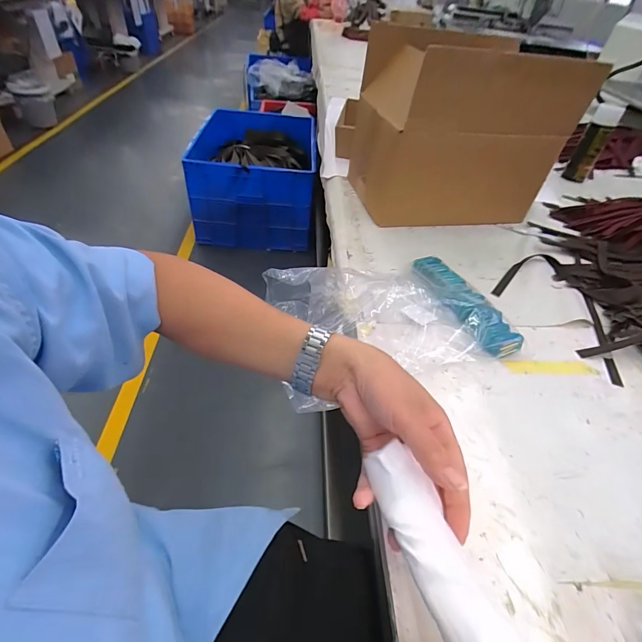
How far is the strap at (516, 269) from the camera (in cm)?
69.3
